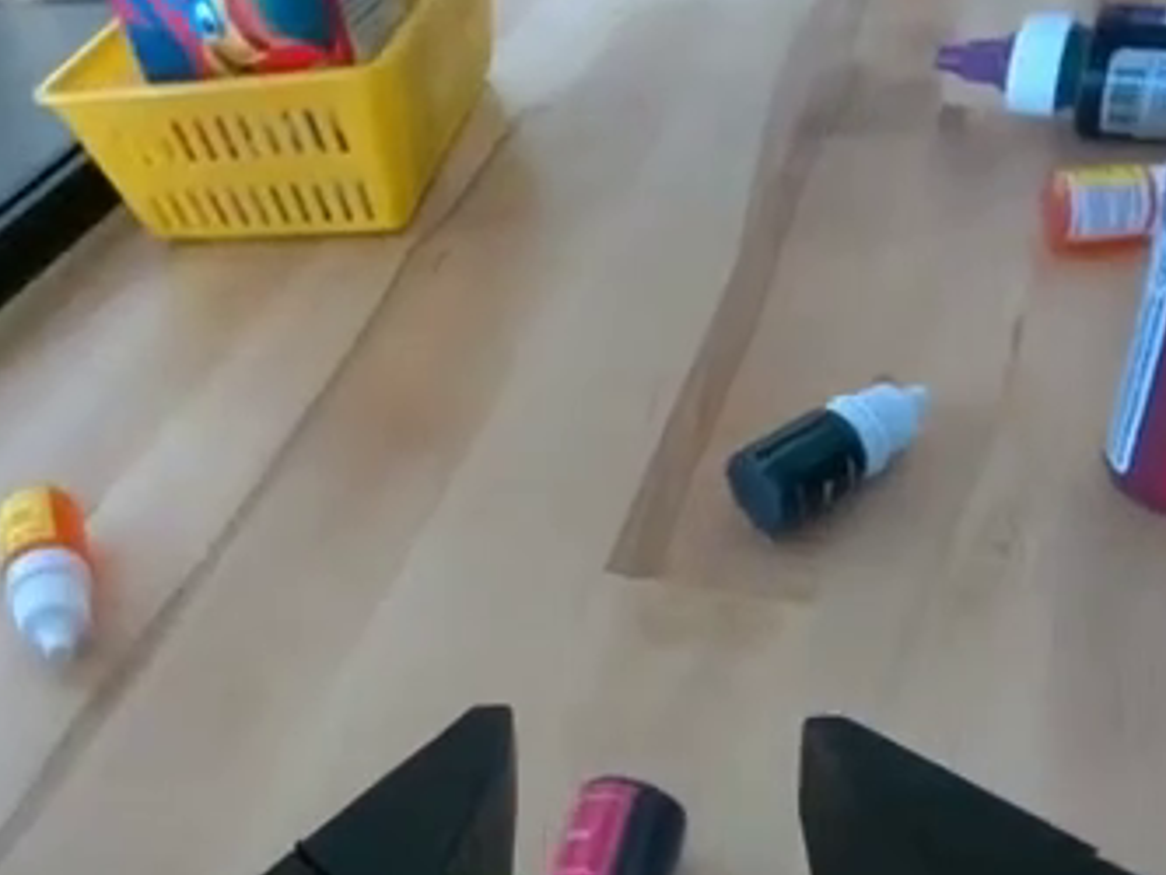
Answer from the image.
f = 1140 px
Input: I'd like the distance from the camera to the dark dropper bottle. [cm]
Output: Roughly 22.6 centimeters
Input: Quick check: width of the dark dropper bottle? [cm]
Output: Roughly 1.8 centimeters
